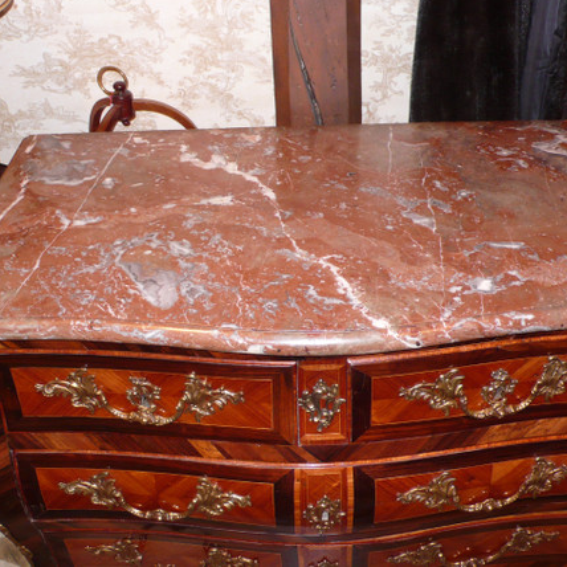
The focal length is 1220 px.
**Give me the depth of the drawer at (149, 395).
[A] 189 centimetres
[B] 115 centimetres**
[A]

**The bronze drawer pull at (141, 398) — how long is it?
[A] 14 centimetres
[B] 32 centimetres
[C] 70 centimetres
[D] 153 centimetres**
[B]

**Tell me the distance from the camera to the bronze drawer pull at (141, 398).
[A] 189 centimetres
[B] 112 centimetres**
[A]

